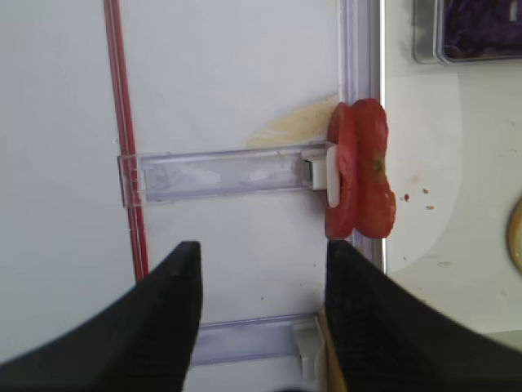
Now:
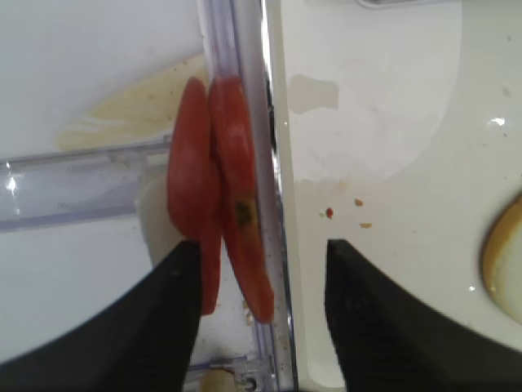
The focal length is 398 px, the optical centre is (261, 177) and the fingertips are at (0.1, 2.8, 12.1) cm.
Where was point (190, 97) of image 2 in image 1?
[345, 109]
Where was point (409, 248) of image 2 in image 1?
[459, 226]
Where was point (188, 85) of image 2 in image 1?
[341, 104]
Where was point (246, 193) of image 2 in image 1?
[381, 154]
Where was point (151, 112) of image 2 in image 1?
[303, 127]
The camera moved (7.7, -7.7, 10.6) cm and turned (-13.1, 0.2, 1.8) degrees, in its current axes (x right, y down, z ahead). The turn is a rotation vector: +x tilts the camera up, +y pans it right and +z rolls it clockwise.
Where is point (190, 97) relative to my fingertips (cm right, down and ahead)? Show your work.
In image 1: (345, 109)
Lens distortion: small
With the camera's turn undone = (345, 109) rotated by (13.1, -0.2, -1.8) degrees = (346, 7)
Disparity in x = 346 - 190 = 156 px
Pixels from centre = 346 - 261 = 85 px
Depth = (focal length * move right - pixels from centre * move ahead) / disparity = (398 * 7.7 - 85 * 10.6) / 156 = (3064.6 - 901) / 156 = 2163.6 / 156 = 13.9 cm
Right of the camera = (x - centre x) * depth / focal length = (190 - 261) * 13.9 / 398 = -2.5 cm
Down from the camera = (y - centre y) * depth / focal length = (97 - 177) * 13.9 / 398 = -2.8 cm
From the fingertips = (right, down, depth) - fingertips = (-2.5, -2.8, 13.9) - (0.1, 2.8, 12.1) = (-2.6, -5.6, 1.8) cm
Between the fingers? no
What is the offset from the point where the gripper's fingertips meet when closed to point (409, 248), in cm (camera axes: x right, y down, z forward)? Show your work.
In image 1: (459, 226)
Lens distortion: small
With the camera's turn undone = (459, 226) rotated by (13.1, -0.2, -1.8) degrees = (457, 128)
Disparity in y = 128 - 248 = -120 px
Pixels from centre = 128 - 177 = -49 px
Depth = (focal length * move down - pixels from centre * move ahead) / disparity = (398 * (-7.7) - (-49) * 10.6) / (-120) = (-3064.6 - (-519.4)) / (-120) = -2545.2 / (-120) = 21.2 cm
Right of the camera = (x - centre x) * depth / focal length = (409 - 261) * 21.2 / 398 = 7.9 cm
Down from the camera = (y - centre y) * depth / focal length = (248 - 177) * 21.2 / 398 = 3.8 cm
From the fingertips = (right, down, depth) - fingertips = (7.9, 3.8, 21.2) - (0.1, 2.8, 12.1) = (7.8, 1.0, 9.1) cm
Between the fingers? no
